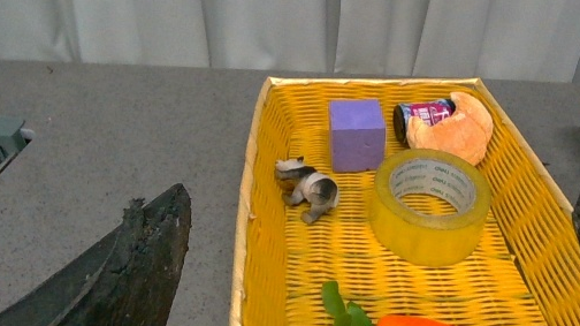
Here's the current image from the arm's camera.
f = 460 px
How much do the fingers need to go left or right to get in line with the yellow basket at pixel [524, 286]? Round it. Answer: 6in right
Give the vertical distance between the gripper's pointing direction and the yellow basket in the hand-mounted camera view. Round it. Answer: 10in down
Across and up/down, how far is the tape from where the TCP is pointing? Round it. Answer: 3in right, then 9in down
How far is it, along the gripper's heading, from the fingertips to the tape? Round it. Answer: about 8in
